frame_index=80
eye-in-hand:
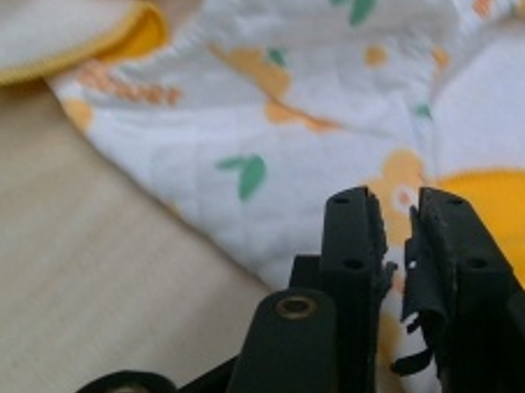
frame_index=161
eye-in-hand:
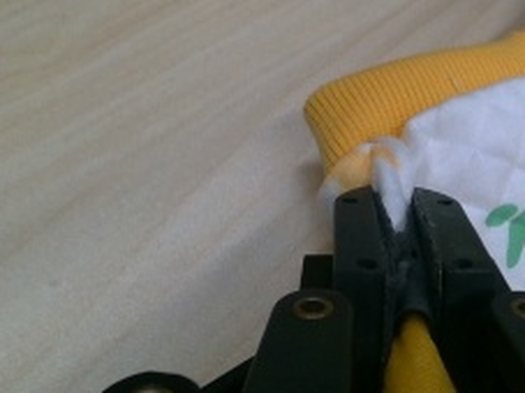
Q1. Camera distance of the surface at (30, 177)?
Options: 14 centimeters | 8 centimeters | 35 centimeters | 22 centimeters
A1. 14 centimeters

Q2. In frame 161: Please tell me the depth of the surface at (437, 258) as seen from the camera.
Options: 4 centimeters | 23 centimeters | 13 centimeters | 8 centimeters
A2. 8 centimeters

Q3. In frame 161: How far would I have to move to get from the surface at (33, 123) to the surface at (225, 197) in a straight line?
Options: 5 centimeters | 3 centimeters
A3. 5 centimeters

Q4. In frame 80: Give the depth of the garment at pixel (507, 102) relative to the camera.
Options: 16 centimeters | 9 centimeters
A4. 16 centimeters

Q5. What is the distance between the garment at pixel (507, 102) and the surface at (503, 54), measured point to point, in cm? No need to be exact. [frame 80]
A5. 2 centimeters

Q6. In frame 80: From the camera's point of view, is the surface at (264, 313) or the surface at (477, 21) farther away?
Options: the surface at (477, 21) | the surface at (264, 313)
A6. the surface at (477, 21)

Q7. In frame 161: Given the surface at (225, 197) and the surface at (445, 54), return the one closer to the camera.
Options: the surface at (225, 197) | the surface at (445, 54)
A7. the surface at (445, 54)

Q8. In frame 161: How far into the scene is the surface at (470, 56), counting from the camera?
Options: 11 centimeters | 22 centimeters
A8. 11 centimeters

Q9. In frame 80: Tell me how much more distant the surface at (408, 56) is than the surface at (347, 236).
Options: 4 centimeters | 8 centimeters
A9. 8 centimeters

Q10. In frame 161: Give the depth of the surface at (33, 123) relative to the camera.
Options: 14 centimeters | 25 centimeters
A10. 14 centimeters

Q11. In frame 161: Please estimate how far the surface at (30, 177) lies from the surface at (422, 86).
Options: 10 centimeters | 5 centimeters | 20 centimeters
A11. 10 centimeters

